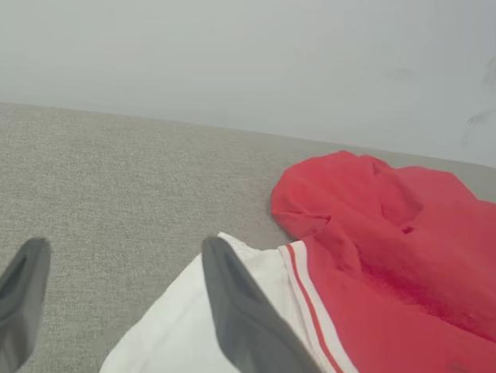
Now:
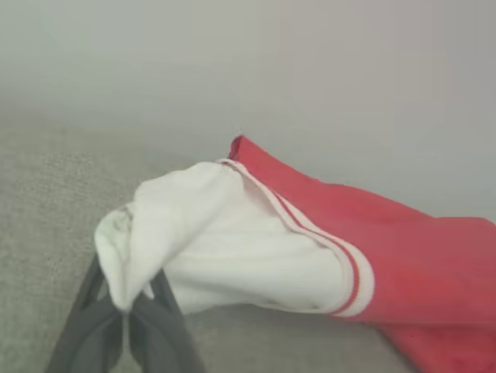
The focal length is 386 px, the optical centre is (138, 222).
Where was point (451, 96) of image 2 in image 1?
[243, 29]
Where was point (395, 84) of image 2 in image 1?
[203, 32]
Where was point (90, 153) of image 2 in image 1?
[2, 103]
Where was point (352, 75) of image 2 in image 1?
[173, 34]
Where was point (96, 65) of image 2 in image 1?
[10, 73]
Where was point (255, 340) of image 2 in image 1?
[95, 152]
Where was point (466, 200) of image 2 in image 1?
[297, 99]
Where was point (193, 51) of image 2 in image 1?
[68, 47]
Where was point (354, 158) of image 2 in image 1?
[204, 90]
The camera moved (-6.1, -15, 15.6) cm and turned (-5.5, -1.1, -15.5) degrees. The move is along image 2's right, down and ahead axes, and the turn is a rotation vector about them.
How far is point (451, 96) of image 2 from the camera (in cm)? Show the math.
Same point in image 1: (243, 29)
Lens distortion: too large to triangulate
Depth ≈ 34.4 cm
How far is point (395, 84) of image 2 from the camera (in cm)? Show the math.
Same point in image 1: (203, 32)
Lens distortion: too large to triangulate
Depth ≈ 34.2 cm
